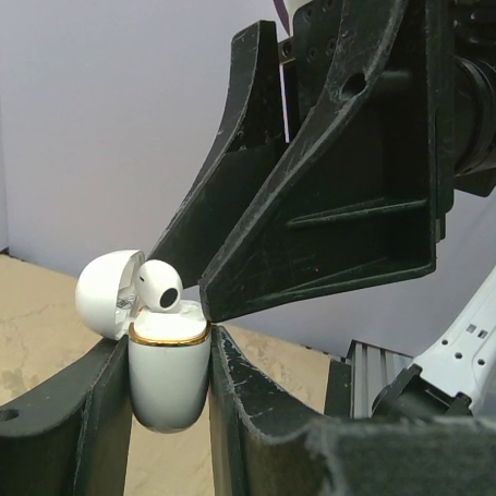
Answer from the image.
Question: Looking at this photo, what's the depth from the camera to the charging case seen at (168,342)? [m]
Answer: Looks like 0.106 meters.

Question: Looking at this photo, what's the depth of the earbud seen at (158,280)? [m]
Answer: Looks like 0.120 meters.

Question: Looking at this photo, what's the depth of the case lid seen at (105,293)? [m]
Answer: Looks like 0.106 meters.

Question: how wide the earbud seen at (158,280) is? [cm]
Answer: Best guess: 1.3 centimeters.

